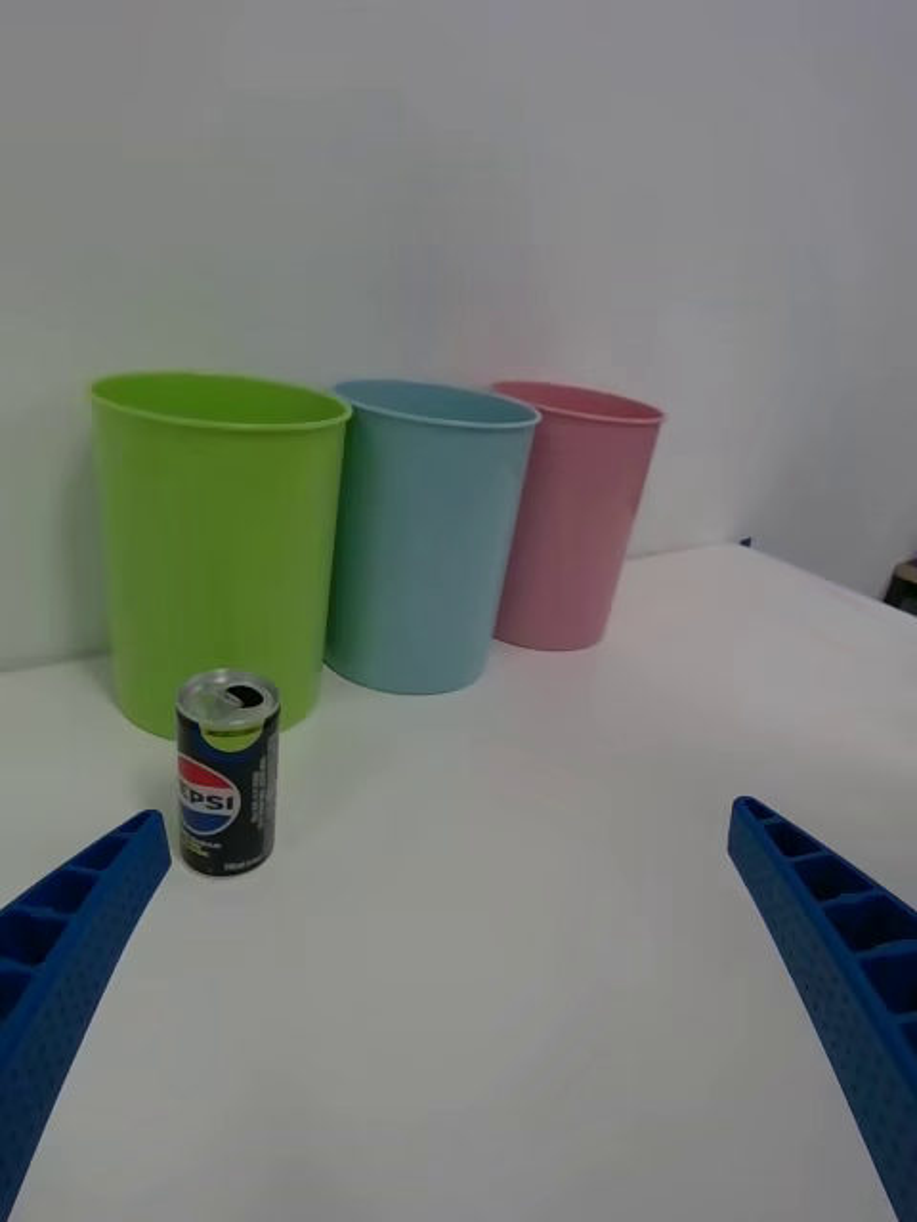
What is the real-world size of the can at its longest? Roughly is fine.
4 in
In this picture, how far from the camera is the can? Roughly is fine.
15 in
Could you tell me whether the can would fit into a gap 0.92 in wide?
No
